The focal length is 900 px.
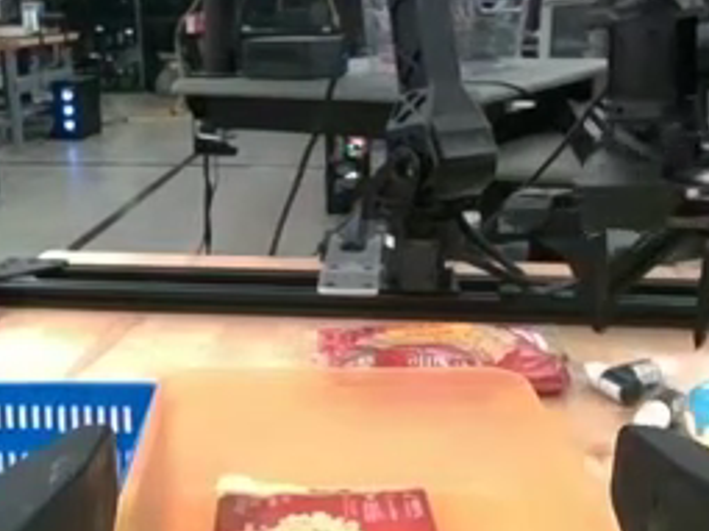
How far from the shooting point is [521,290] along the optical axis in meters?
0.774

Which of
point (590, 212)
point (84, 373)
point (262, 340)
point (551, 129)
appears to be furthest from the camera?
point (551, 129)

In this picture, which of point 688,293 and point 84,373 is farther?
point 688,293

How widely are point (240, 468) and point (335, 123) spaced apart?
0.742 m

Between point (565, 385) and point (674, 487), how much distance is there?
0.541 m

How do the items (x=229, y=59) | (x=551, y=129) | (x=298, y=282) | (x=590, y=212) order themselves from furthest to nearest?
(x=551, y=129), (x=229, y=59), (x=298, y=282), (x=590, y=212)

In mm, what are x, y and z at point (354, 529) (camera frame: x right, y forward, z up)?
(-1, 416, -123)

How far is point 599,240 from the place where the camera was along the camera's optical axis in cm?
60.3

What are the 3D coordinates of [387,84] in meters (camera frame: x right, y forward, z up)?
(0.039, 1.158, 0.228)

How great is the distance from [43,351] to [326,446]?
293 mm

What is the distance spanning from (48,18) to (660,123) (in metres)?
5.280

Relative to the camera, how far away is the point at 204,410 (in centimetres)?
46.1

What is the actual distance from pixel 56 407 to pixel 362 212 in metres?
0.368

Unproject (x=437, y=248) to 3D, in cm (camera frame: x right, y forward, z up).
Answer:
(6.6, 75.0, 1.3)

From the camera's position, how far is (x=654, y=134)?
54.1cm

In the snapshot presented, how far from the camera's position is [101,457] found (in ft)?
0.313

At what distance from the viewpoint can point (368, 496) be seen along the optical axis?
0.448m

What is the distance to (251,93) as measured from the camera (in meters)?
1.194

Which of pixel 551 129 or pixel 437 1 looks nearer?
pixel 437 1

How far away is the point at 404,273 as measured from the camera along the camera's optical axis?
0.752 meters

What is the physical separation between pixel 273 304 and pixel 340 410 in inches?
11.63

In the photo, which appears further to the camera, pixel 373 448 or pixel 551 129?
pixel 551 129

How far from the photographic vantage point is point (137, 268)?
2.713ft
